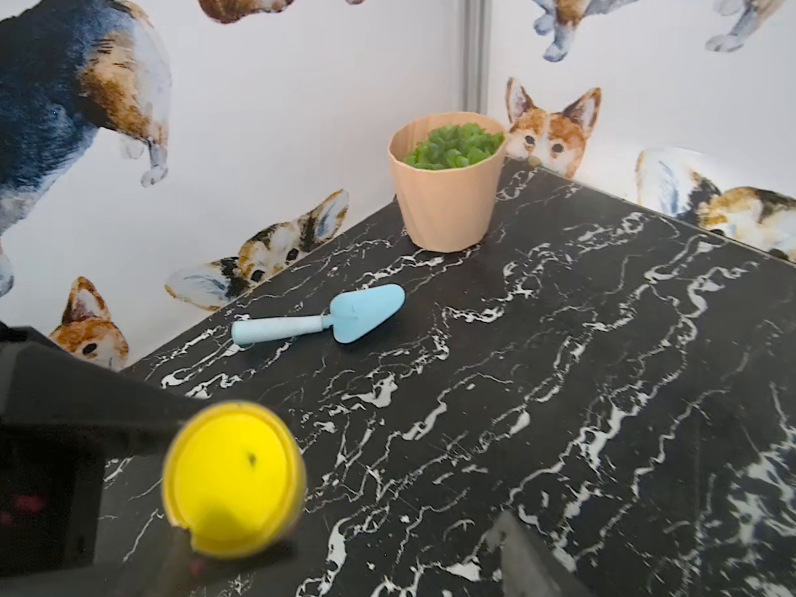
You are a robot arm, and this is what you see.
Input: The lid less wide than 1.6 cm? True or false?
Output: false
